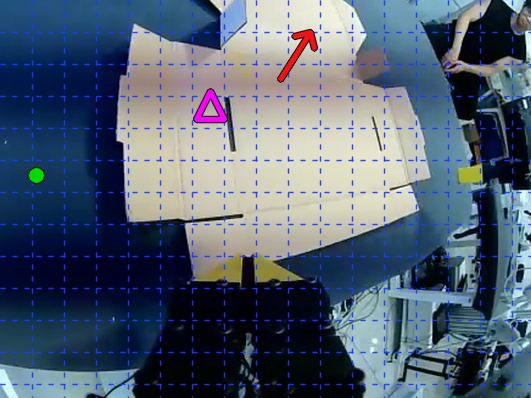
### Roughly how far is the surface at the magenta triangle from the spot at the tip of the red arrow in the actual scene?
Approximately 16.7 cm.

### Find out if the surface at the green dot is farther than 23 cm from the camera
no

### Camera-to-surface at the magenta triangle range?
Looks like 17.8 cm.

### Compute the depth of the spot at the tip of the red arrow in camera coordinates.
Estimated at 24.7 cm.

